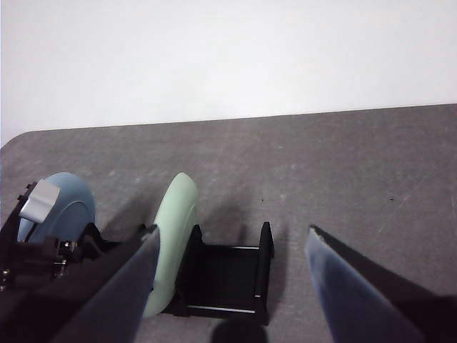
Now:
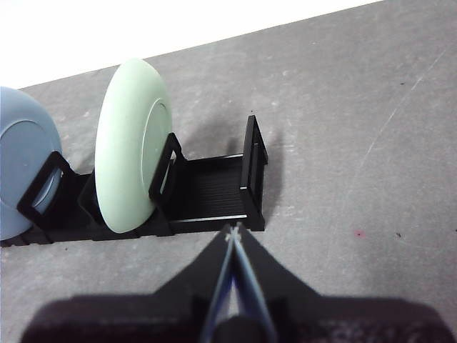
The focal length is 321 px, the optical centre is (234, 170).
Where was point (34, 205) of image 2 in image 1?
hidden
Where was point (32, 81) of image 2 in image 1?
[59, 126]
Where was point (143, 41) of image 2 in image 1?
[169, 109]
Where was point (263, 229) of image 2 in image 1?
[267, 324]
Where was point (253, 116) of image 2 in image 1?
[267, 222]
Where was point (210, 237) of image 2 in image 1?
[220, 324]
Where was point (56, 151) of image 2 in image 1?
[92, 222]
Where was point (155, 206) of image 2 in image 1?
[176, 292]
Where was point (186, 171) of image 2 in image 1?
[203, 252]
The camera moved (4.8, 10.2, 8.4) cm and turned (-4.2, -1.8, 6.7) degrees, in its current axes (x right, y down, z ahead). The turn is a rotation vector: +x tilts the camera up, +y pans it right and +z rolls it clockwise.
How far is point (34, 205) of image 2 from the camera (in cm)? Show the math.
In image 1: hidden, so can't triangulate
Estimated depth ~ 44.3 cm
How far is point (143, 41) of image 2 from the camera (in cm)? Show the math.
In image 1: (169, 109)
Lens distortion: small
Without the rotation = (169, 109) rotated by (4.2, 1.8, -6.7) degrees = (170, 92)
Disparity in y = 92 - 41 = 51 px
Pixels from centre = 92 - 170 = -78 px
Depth = (focal length * move down - pixels from centre * move ahead) / disparity = (321 * 10.2 - (-78) * 8.4) / 51 = (3274.2 - (-655.2)) / 51 = 3929.4 / 51 = 77.0 cm
